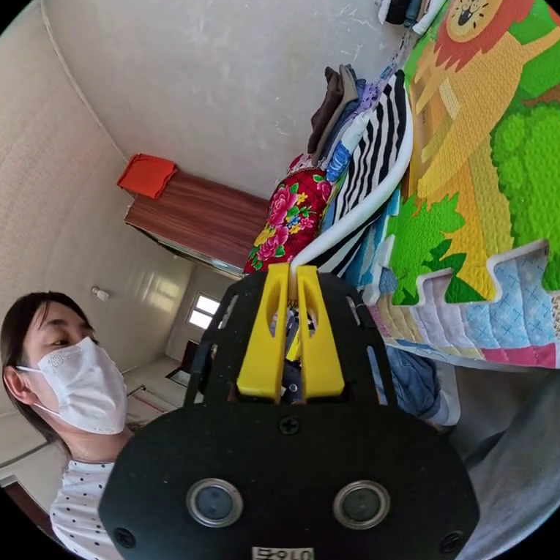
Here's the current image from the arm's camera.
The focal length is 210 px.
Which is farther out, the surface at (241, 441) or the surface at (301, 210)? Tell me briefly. The farther one is the surface at (301, 210).
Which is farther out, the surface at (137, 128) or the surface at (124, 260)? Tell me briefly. The farther one is the surface at (124, 260).
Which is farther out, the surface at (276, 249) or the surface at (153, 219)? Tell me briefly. The farther one is the surface at (153, 219).
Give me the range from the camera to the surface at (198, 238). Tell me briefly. It's about 1.85 metres away.
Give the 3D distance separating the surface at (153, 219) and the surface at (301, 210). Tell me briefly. Somewhere around 1.63 metres.
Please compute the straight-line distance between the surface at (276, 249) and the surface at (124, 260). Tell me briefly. It's about 3.01 metres.
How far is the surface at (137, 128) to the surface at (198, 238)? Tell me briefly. It's about 1.33 metres.
